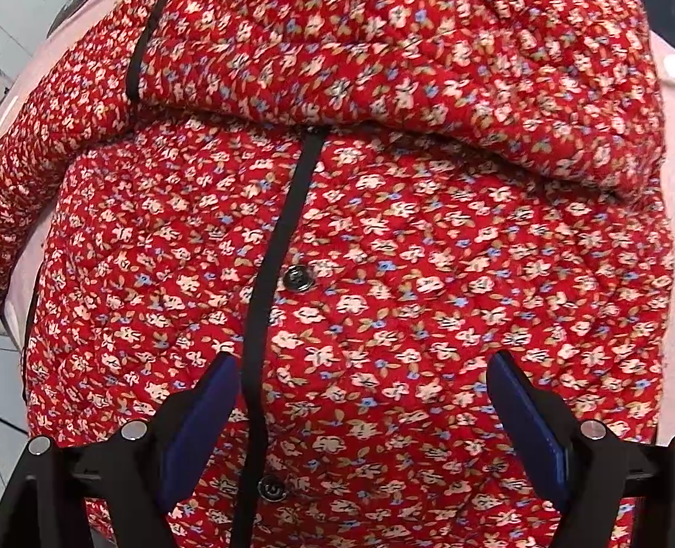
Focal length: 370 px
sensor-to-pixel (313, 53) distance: 20 centimeters
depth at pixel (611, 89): 16 centimeters
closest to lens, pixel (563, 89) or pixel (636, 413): pixel (636, 413)
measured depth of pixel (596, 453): 6 centimeters
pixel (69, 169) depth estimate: 25 centimeters
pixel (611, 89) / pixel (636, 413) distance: 20 centimeters
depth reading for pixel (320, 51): 20 centimeters
